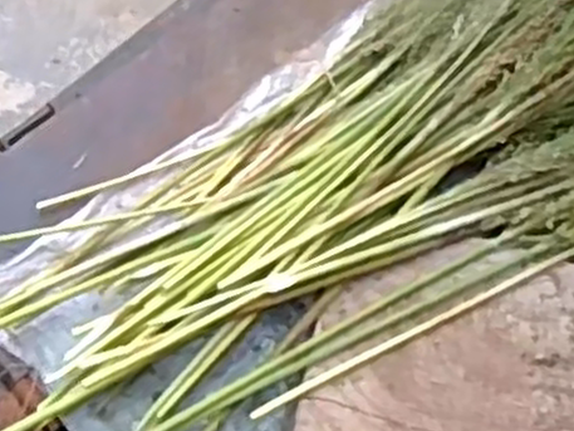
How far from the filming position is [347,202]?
34.89 inches

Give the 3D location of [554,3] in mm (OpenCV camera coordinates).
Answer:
(291, -233, 1017)

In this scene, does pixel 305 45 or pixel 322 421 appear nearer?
pixel 322 421

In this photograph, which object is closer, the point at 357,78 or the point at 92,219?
the point at 92,219

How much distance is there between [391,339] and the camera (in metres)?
0.87

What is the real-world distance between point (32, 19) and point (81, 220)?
0.86 m

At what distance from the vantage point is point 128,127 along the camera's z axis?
3.093 feet

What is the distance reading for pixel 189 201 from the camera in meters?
0.92

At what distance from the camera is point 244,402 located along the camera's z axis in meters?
0.84

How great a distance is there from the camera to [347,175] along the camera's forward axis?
2.938ft

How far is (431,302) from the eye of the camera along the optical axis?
0.90m

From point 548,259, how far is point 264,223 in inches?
11.12

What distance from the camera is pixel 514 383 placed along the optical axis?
34.42 inches

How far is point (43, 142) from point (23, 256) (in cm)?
12.4

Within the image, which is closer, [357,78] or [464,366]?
[464,366]

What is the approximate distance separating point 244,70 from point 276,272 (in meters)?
0.27

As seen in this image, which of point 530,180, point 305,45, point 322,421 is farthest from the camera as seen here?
point 305,45

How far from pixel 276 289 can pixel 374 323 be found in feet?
0.33

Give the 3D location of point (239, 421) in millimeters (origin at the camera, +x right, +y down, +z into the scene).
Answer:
(-44, 181, 838)

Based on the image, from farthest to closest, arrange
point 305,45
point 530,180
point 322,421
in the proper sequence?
1. point 305,45
2. point 530,180
3. point 322,421

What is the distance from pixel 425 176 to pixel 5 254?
0.41 meters

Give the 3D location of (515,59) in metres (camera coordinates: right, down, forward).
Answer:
(0.237, -0.163, 0.971)

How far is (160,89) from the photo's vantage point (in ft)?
3.18
